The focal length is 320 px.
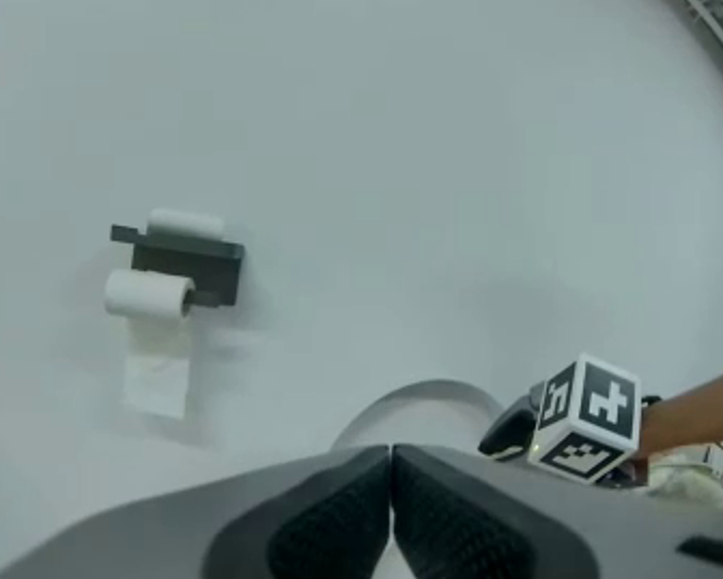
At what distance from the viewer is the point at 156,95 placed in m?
0.432

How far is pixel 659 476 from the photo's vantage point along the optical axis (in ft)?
1.928

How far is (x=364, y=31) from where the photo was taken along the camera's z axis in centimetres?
49.9

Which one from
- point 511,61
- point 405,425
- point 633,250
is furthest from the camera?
point 633,250

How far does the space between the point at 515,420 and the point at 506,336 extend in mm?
327

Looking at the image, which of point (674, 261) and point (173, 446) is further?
point (674, 261)

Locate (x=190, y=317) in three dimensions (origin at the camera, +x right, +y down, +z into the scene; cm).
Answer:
(-27.0, 4.4, 48.4)

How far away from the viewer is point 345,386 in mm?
550

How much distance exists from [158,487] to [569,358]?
90.5cm

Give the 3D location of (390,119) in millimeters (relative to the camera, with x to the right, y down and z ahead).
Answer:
(48, -297, 527)

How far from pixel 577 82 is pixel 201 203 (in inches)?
34.52

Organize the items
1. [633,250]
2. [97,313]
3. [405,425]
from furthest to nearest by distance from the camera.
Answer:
[633,250] → [97,313] → [405,425]

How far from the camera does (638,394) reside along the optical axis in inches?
8.07

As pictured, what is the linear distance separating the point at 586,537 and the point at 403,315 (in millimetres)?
516

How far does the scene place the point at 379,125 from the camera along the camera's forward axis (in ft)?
1.718

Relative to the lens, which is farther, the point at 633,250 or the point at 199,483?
the point at 633,250

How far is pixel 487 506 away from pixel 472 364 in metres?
0.581

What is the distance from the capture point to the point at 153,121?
1.433 ft

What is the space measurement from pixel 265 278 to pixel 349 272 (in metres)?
0.136

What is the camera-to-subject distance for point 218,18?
437mm

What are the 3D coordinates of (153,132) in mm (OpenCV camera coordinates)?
(-328, -245, 439)

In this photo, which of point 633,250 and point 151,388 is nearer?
point 151,388

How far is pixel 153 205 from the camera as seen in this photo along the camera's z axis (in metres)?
0.453
